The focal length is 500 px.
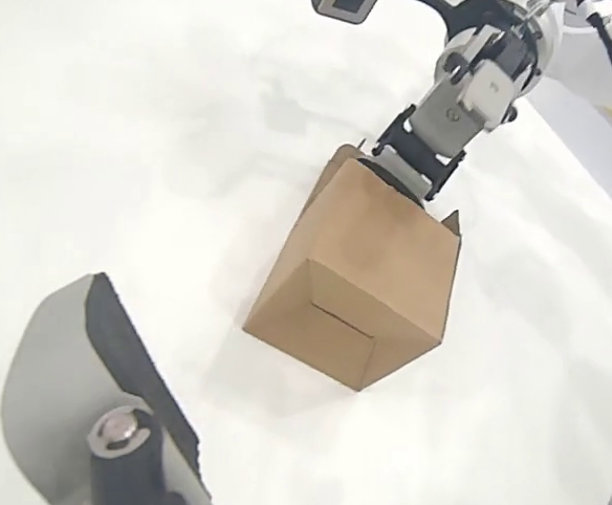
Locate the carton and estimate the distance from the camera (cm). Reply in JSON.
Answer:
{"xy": [359, 273], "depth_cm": 24.1}

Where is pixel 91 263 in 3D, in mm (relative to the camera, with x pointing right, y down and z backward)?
(-105, 6, -272)

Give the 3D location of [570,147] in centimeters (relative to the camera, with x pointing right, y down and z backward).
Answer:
(119.5, -49.3, -214.0)

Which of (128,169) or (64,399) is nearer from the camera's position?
(64,399)

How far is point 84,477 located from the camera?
8.0 cm

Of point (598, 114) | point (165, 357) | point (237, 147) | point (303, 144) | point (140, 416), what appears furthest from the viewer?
point (598, 114)

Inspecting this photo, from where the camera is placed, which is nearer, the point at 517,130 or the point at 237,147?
the point at 237,147

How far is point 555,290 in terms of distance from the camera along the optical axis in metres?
0.47

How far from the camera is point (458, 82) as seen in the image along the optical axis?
275 millimetres

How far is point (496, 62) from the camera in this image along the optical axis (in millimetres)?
263

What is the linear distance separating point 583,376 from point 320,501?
11.83 inches

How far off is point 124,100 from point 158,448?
29.8 cm

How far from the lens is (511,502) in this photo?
12.20 inches

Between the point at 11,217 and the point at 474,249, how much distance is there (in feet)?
1.09

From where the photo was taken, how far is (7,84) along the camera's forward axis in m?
0.30

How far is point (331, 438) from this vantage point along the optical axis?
0.28 m

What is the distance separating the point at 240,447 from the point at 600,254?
506 millimetres

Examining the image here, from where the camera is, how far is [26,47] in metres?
0.32
